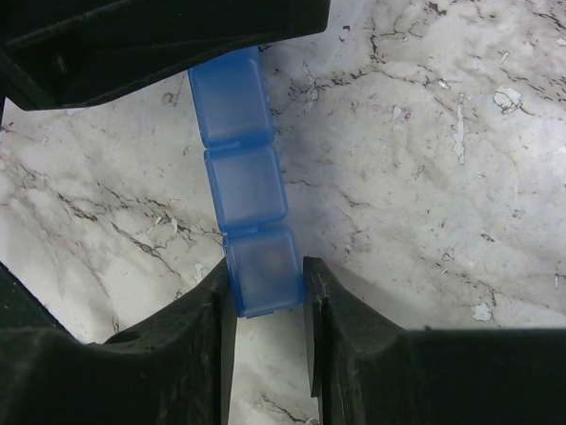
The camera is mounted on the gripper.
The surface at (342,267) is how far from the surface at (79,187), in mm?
It comes to 144 millimeters.
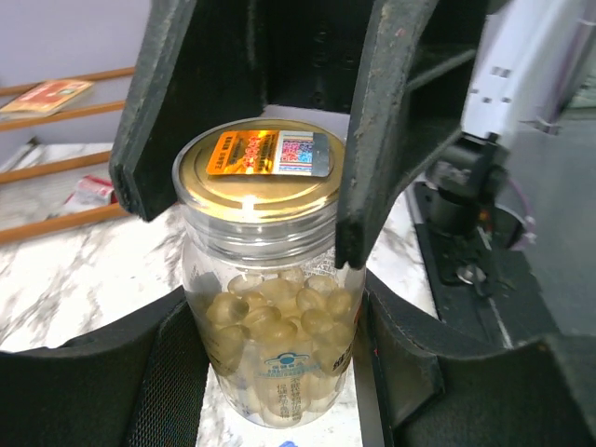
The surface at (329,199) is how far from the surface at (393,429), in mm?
It comes to 51 millimeters.
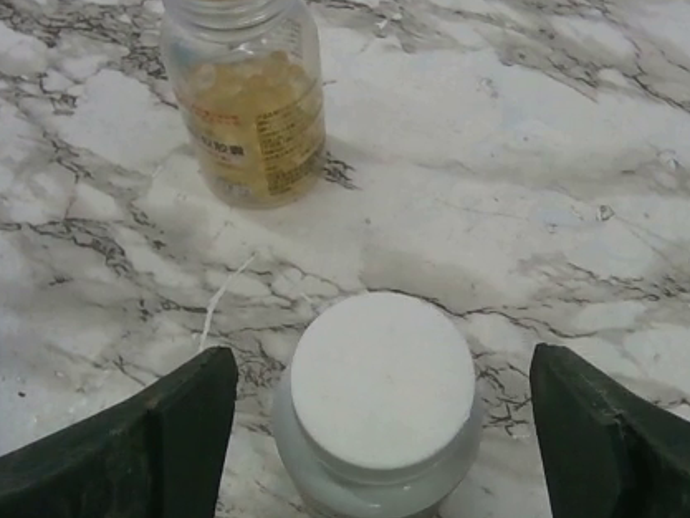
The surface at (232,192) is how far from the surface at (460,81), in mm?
It comes to 117 millimeters.
